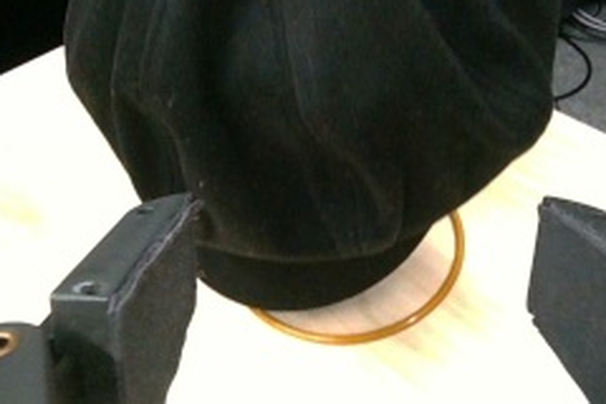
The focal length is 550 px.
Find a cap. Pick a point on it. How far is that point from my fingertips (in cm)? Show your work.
Where the fingertips would meet: pixel (352, 231), depth ≈ 11.2 cm
Cap: pixel (319, 77), depth ≈ 17.1 cm
Ahead = object depth - fingertip depth = 17.1 - 11.2 = 5.9 cm
Right of the fingertips ≈ -0.6 cm
Down from the fingertips ≈ -4.4 cm
Straight-line distance = √(ahead² + right² + down²) = √(5.9² + (-0.6)² + (-4.4)²) = 7.4 cm
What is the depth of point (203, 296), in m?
0.351
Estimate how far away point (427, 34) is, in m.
0.169
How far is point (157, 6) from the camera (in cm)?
17.5
